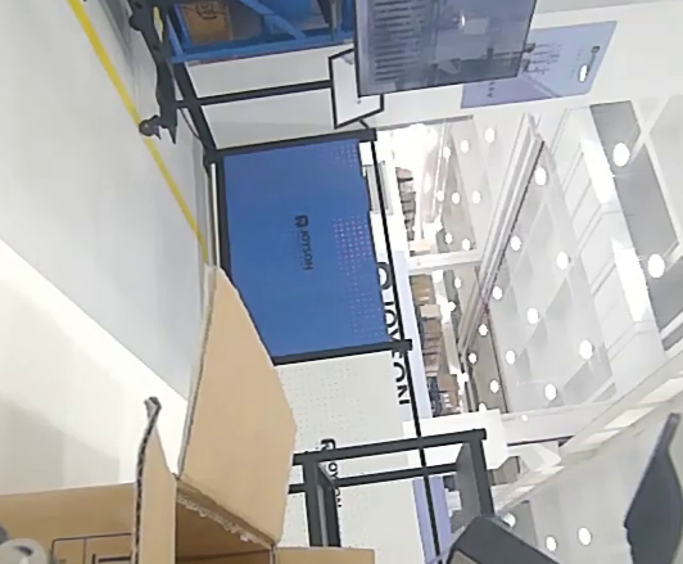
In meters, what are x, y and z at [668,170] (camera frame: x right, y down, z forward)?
(2.624, -0.902, 5.021)

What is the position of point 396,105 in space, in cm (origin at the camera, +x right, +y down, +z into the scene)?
(31.5, -99.3, 372.8)

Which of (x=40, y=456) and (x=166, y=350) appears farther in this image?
(x=166, y=350)

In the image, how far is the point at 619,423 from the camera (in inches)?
216.71

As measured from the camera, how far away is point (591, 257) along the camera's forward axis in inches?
224.12

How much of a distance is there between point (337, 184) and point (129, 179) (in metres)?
1.616

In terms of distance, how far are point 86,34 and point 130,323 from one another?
109.9 cm

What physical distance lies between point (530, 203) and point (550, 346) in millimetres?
1396

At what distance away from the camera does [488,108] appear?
3.853 metres

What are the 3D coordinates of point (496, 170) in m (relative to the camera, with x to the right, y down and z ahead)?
(1.411, -1.006, 5.803)

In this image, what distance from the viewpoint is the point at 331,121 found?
4113 mm

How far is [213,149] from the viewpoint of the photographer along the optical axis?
4235mm

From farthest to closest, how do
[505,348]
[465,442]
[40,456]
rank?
[505,348] → [465,442] → [40,456]

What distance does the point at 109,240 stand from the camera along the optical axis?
2383 mm

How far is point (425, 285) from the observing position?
595.1 centimetres

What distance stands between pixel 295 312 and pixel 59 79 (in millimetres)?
1836

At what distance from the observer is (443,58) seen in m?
3.108

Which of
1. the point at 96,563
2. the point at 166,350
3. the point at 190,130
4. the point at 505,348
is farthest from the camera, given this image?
the point at 505,348

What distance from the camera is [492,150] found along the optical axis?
18.971 feet

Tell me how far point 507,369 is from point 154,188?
412.5cm

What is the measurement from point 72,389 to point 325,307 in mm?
3152

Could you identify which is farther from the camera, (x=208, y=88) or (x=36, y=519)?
(x=208, y=88)
